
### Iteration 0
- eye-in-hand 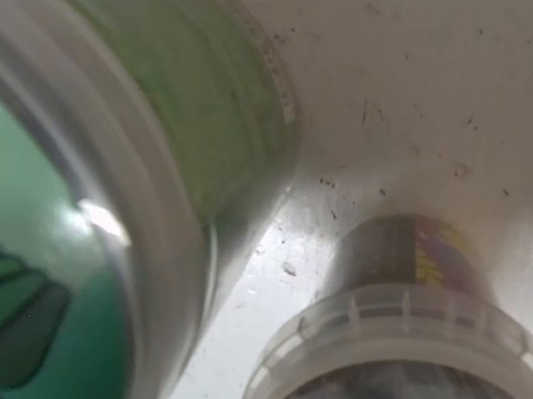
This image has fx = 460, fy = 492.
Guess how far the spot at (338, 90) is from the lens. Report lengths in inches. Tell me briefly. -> It's roughly 5.1 inches from the lens.
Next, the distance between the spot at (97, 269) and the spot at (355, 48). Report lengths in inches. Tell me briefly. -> My estimate is 3.6 inches.

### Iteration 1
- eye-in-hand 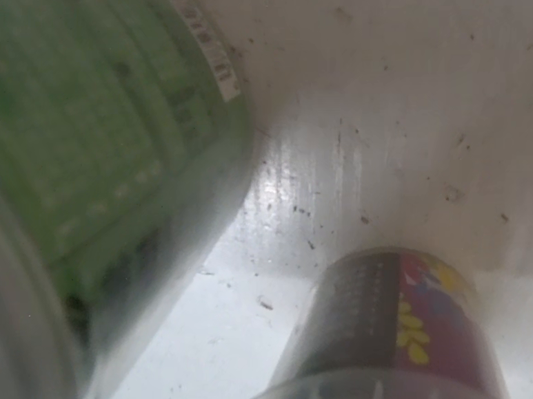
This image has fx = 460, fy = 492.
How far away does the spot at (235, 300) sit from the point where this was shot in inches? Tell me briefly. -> 5.5 inches, roughly.
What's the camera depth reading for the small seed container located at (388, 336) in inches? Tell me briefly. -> 3.1 inches from the camera.
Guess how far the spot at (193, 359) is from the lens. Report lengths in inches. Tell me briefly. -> That's 6.1 inches.
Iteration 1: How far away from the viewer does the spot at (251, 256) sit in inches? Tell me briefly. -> Depth: 5.2 inches.
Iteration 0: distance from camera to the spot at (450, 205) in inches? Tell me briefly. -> 5.2 inches or so.

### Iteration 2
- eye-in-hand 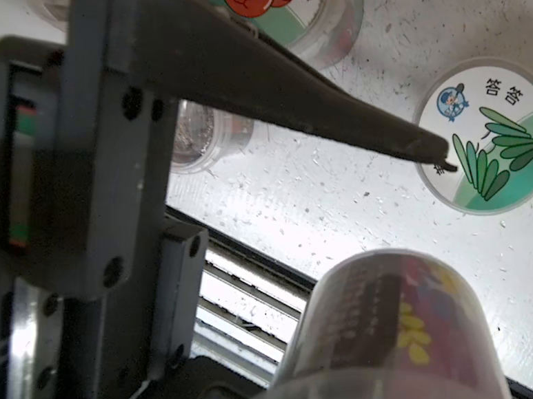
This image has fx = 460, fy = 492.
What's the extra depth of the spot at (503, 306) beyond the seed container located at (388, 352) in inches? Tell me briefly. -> It's 9.6 inches farther away.
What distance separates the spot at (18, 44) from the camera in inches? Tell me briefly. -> About 4.7 inches.
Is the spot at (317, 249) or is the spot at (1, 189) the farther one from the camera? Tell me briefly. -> the spot at (317, 249)
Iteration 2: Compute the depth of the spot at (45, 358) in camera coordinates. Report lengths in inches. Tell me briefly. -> Its depth is about 5.7 inches.

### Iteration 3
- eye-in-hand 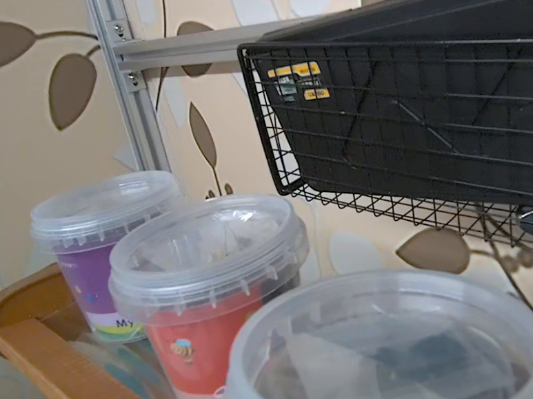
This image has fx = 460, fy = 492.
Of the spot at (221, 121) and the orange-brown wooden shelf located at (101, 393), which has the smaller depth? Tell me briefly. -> The orange-brown wooden shelf located at (101, 393) sits closer.
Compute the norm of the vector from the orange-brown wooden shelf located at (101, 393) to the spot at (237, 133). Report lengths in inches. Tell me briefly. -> I get 16.0 inches.
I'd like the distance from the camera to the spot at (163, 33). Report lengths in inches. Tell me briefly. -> Approximately 25.2 inches.

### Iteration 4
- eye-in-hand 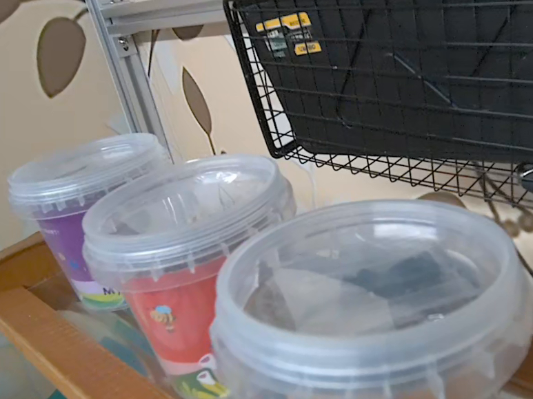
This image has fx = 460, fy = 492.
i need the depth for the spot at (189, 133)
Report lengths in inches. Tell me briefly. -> It's about 26.9 inches away.
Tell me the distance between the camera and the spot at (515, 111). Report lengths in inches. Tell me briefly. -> Maybe 6.4 inches.
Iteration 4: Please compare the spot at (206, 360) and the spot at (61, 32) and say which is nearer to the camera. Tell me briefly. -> The nearer one is the spot at (206, 360).
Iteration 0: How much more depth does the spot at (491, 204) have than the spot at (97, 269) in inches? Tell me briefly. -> 2.7 inches farther.
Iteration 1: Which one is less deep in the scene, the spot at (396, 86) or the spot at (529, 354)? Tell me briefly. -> The spot at (396, 86) is closer to the camera.
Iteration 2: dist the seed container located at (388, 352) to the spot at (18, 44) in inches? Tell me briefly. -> Best guess: 4.0 inches.
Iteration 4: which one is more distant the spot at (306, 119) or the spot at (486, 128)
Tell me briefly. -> The spot at (306, 119) is the more distant one.
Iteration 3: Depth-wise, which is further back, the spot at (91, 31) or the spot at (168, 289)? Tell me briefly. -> I'd go with the spot at (91, 31).
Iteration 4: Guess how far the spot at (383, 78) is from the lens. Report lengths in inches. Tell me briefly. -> It's 7.9 inches away.
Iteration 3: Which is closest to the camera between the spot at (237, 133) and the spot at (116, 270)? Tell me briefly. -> That would be the spot at (116, 270).
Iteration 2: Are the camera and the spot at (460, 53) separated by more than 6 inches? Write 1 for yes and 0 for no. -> 1
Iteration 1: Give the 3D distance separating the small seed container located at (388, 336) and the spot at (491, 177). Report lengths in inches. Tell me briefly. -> 2.0 inches
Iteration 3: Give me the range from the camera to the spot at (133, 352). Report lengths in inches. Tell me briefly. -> 9.6 inches from the camera.
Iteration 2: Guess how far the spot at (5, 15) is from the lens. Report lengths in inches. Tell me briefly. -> It's roughly 18.1 inches from the lens.
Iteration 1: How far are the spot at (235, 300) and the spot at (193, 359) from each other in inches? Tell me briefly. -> Roughly 1.1 inches.
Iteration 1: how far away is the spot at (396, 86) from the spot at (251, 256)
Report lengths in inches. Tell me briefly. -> It's about 2.3 inches.
